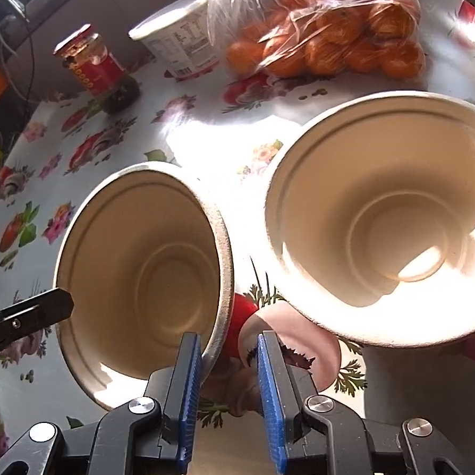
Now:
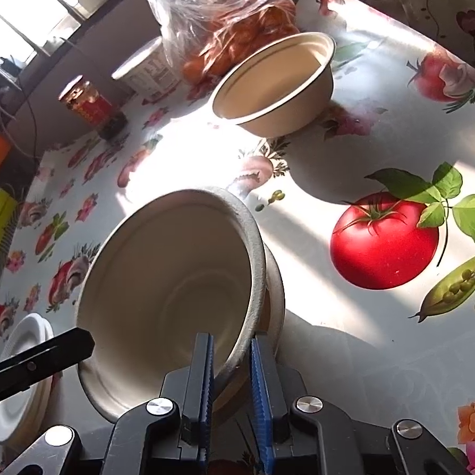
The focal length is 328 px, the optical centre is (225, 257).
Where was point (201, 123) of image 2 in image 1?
[237, 164]
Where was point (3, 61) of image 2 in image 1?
out of view
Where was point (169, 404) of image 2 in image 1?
on the gripper
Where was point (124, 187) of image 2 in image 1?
hidden
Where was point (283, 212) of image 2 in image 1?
hidden
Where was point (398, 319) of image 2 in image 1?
out of view
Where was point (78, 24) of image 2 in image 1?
out of view
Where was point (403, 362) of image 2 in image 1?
out of view
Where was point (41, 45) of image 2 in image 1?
out of view
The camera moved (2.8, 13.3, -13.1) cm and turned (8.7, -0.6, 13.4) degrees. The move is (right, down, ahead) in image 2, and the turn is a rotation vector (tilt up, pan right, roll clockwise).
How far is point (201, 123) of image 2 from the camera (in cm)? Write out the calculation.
Match in image 1: (237, 164)
Lens distortion: too large to triangulate
Depth by eye ≈ 38.5 cm
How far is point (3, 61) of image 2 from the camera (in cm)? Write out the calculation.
Match in image 1: out of view, so can't triangulate
Depth by eye ≈ 63.4 cm
